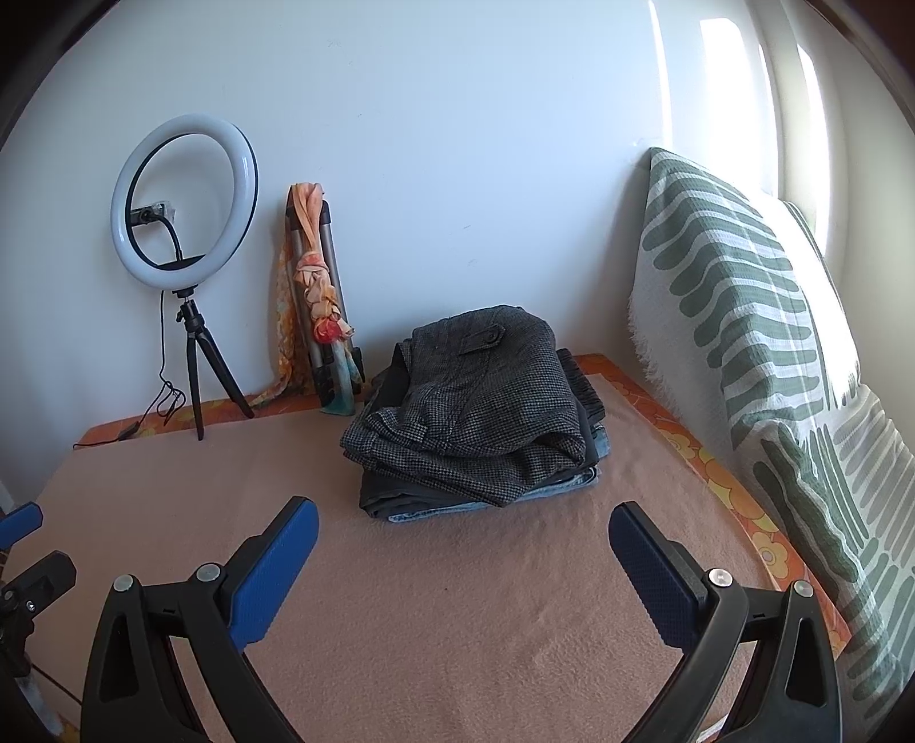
<question>Pick the pants at (x=475, y=412) as your reference: is the striped pillow at (x=744, y=320) to the left or to the right in the frame?
Options: left | right</question>
<answer>right</answer>
<question>So the gripper opens to 15 cm. Is the pants at (x=475, y=412) narrow enough for it?
Options: Yes | No</question>
<answer>No</answer>
